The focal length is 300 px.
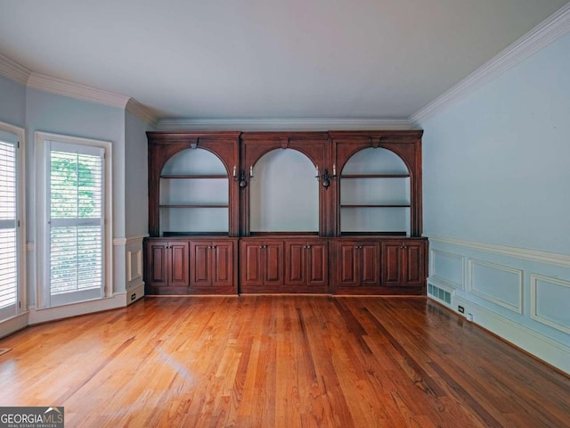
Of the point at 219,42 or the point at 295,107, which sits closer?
the point at 219,42

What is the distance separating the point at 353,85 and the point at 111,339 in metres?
3.94

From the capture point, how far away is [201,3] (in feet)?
7.34

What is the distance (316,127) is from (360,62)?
6.74 feet

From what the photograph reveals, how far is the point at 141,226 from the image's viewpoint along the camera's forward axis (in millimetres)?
4699

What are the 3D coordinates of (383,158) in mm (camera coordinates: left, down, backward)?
(-1697, -960, -5258)

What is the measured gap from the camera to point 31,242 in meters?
3.47

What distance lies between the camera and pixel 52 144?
361 centimetres

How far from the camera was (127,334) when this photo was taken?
328 cm

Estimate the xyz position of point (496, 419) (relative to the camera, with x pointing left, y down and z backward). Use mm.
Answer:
(-1324, 1285, -1909)

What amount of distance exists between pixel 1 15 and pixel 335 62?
9.36 ft

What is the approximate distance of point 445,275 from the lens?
13.9 feet

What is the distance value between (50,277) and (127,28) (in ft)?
9.59

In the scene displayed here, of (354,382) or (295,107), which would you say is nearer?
(354,382)

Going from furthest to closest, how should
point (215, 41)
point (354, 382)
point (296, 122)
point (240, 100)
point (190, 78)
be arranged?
point (296, 122) > point (240, 100) > point (190, 78) > point (215, 41) > point (354, 382)

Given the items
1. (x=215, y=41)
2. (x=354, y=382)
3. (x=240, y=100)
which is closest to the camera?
(x=354, y=382)

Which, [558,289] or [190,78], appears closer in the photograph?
[558,289]

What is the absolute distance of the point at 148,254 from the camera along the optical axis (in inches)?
188

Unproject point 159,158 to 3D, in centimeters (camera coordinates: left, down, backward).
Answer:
(203, -90, -494)

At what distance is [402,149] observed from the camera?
4965mm

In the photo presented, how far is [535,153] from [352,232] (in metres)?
2.85

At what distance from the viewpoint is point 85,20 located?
2449 mm

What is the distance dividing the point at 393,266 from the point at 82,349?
4.09m
